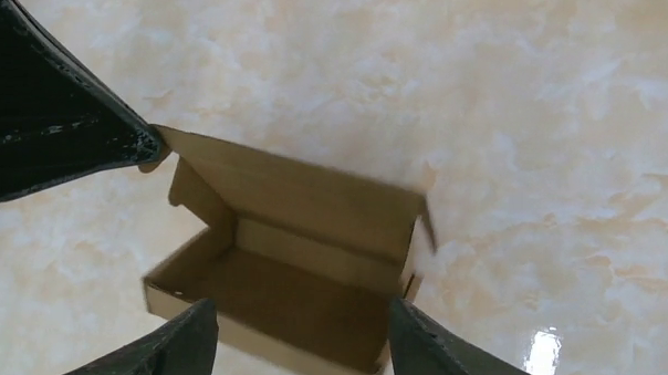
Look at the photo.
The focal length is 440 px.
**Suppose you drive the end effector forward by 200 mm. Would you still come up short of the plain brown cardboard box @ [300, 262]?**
No

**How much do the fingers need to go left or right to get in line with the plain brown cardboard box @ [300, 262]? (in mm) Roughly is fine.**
Left by 5 mm

